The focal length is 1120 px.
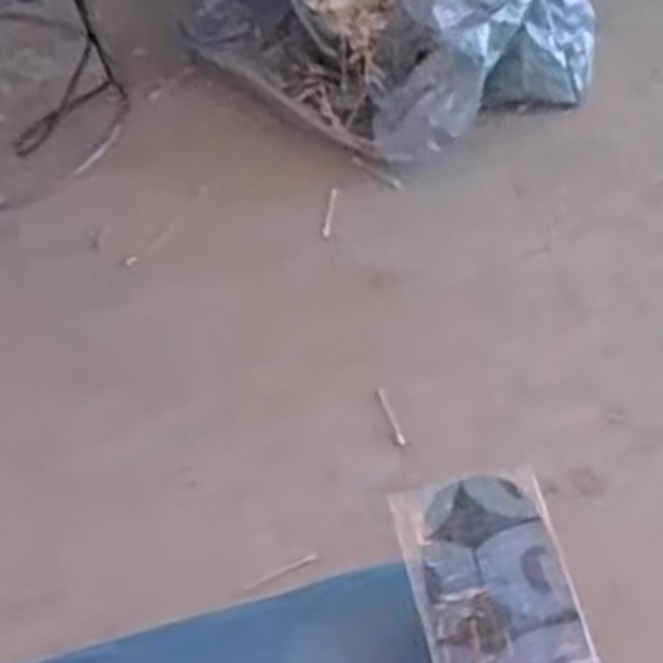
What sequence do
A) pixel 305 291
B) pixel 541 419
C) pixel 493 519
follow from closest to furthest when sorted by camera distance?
pixel 493 519 → pixel 541 419 → pixel 305 291

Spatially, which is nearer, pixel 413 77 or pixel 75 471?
pixel 75 471

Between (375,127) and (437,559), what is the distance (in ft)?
3.012

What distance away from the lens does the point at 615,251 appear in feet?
4.134

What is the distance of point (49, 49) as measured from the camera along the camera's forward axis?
1.520m

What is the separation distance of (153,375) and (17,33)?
23.02 inches

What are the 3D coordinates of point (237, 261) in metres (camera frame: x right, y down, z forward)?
(-0.102, -0.075, 1.274)

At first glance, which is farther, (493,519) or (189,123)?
(189,123)

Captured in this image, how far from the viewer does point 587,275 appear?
124.4 cm

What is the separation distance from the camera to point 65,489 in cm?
113.4

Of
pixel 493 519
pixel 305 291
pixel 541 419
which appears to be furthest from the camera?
pixel 305 291

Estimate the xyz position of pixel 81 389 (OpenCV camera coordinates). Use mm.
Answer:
(-253, 62, 1174)

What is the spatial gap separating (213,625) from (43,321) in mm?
810

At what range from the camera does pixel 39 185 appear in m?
1.359

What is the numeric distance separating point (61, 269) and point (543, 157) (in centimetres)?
56.9

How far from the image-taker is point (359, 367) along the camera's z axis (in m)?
1.203

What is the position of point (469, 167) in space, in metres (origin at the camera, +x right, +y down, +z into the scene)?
(0.162, -0.188, 1.318)

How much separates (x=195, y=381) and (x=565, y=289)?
415mm

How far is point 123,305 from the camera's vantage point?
1.253 meters

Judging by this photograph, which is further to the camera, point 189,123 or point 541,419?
point 189,123

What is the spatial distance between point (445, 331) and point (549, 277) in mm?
138

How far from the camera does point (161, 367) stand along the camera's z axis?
118.2cm

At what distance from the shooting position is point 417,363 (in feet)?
3.943
